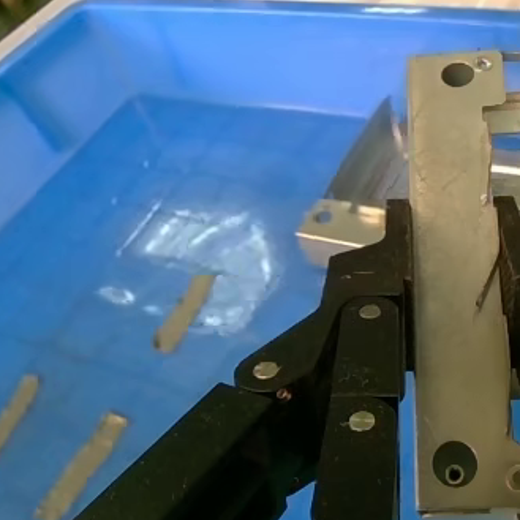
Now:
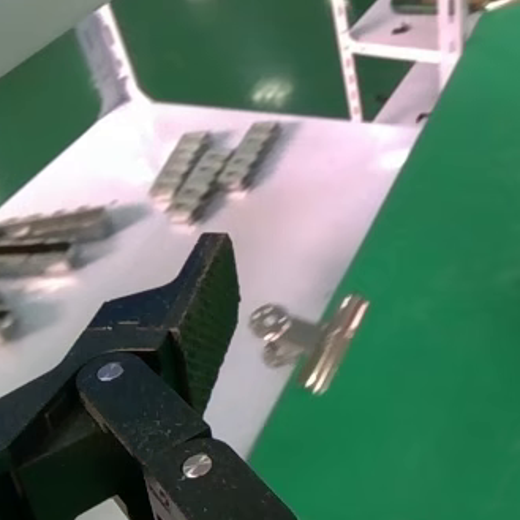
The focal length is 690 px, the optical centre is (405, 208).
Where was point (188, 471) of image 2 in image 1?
on the gripper
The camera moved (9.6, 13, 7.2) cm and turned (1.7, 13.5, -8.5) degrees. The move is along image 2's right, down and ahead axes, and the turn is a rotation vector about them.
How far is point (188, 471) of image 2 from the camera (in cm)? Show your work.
In image 1: it moves with the camera, so can't triangulate
Depth by eye: about 8.6 cm
